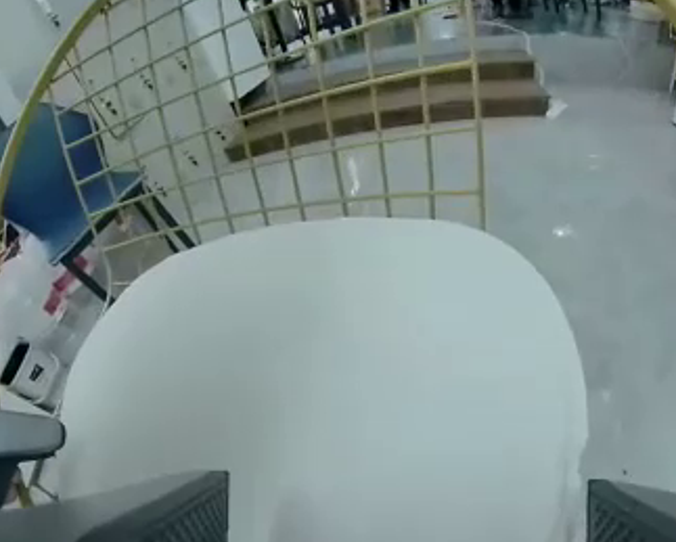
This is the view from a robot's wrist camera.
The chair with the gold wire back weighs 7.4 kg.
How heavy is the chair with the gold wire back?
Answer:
It weighs 7.4 kg.
From where this photo was taken, how far away is the point at [358, 415]?
Answer:
~14.3 cm.
I'd like to know how much farther point [361, 206] is than point [361, 394] from where the camera is.
Answer:
~100.5 cm.
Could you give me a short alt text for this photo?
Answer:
A wrist-camera view of a white seat with a gold wire grid back, with brown steps and a shiny grey floor beyond.
Of point [622, 86] and point [294, 528], which lies nearer to the camera?
Answer:
Point [294, 528].
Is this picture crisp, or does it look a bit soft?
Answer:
It looks a bit soft, with little fine detail in the background.
Give me the direct distance from the point at [358, 415] to point [361, 394].
Answer:
~1.1 cm.
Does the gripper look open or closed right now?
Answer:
It looks open, with a wide gap between the two dark jaws at the bottom of the view.
